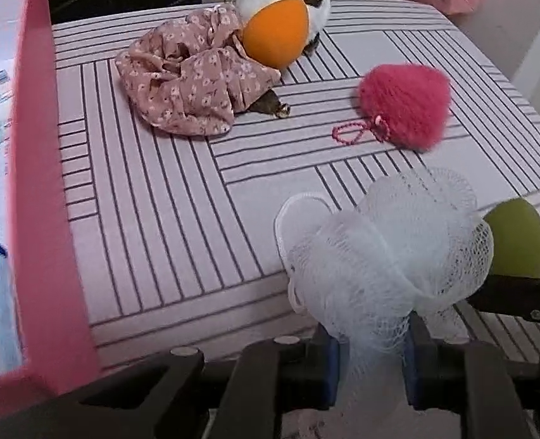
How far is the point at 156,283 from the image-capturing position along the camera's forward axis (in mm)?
221

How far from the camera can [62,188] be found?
0.775 ft

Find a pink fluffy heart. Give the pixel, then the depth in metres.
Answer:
[407, 104], 0.277 metres

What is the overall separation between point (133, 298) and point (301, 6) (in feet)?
0.68

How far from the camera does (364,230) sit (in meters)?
0.14

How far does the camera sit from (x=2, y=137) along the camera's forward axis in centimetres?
25.8

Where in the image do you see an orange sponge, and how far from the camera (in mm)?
(277, 34), 277 mm

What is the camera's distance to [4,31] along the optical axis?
281 millimetres

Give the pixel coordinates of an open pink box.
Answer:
[40, 173]

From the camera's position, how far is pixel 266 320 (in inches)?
8.51

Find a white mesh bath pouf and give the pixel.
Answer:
(394,256)

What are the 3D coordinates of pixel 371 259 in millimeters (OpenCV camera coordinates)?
(27, 11, 127)

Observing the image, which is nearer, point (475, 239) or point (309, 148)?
point (475, 239)

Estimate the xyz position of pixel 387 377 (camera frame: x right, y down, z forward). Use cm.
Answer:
(3.2, 4.4, 12.5)

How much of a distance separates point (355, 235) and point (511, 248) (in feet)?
0.33

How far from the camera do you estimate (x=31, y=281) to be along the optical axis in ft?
0.36

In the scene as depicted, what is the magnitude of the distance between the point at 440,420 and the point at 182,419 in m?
0.15

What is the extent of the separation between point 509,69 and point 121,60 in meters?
0.78

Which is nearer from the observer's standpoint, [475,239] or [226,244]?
[475,239]

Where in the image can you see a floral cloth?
[198, 78]

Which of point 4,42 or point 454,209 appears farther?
point 4,42

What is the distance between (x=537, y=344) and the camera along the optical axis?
0.718ft
